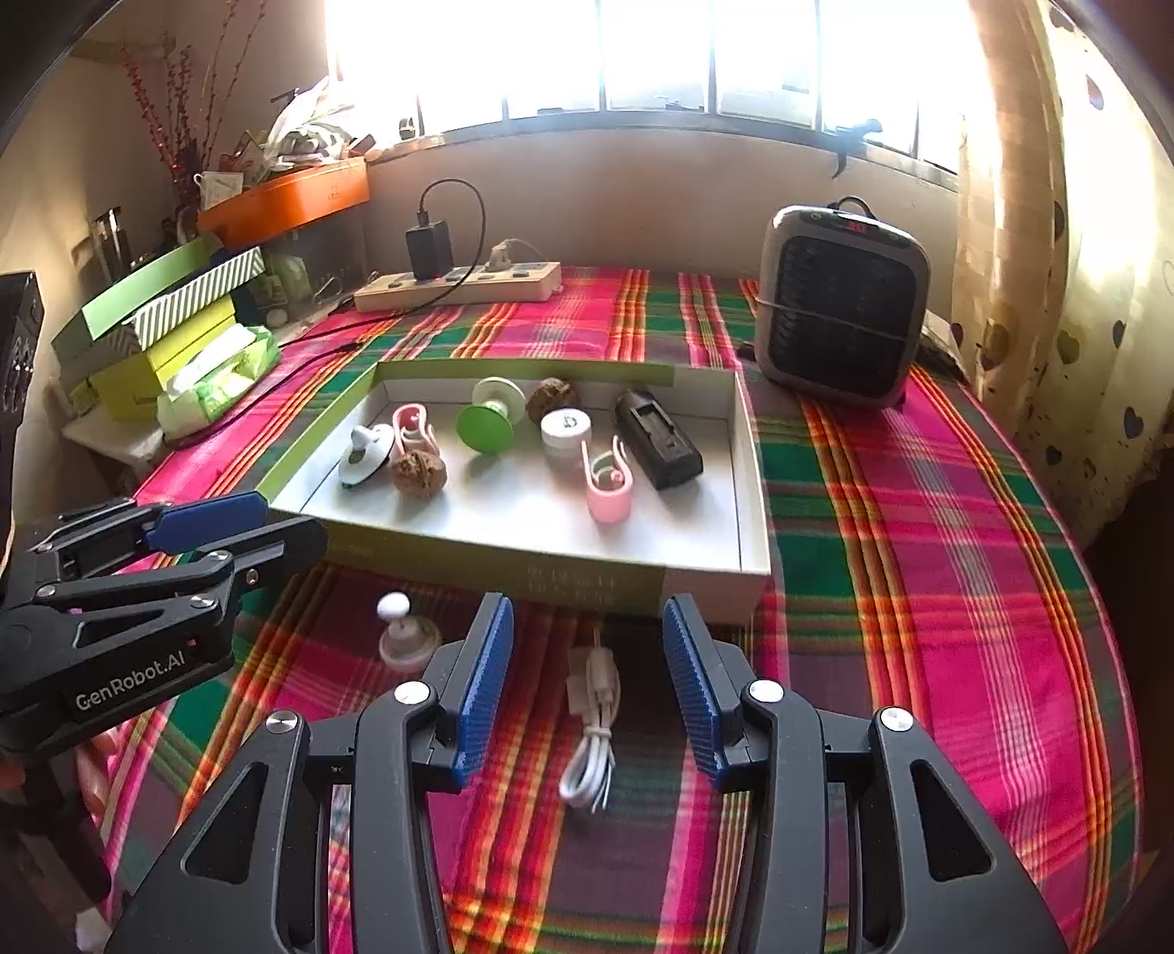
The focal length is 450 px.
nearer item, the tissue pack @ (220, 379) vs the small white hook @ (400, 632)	the small white hook
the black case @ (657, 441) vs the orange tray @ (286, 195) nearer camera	the black case
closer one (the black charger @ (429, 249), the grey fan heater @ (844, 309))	the grey fan heater
